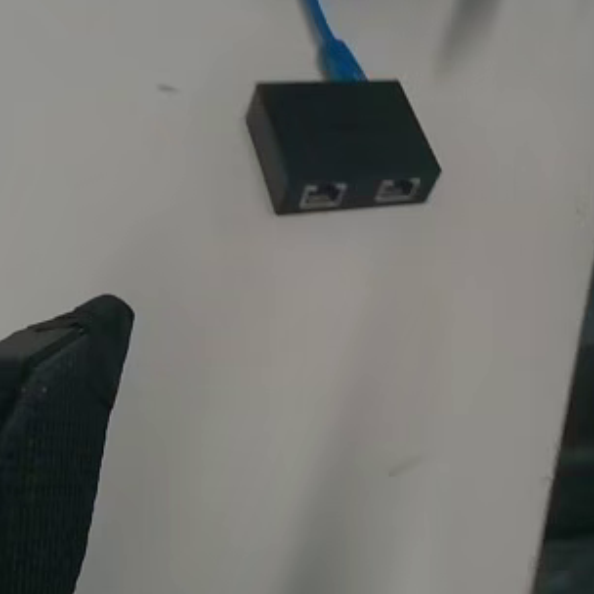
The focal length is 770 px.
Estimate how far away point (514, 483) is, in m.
0.217
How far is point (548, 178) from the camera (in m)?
0.289
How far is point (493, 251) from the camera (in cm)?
26.2
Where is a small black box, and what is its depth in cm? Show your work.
Location: (340, 145)
Endpoints: (257, 150), (424, 137)
Size in pixels = √((424 - 257)² + (150 - 137)²) = 168 px
Real size ≈ 5.6 cm
Distance from the camera = focal length · real size / size in pixels = 770 · 5.6 / 168 = 25.7 cm
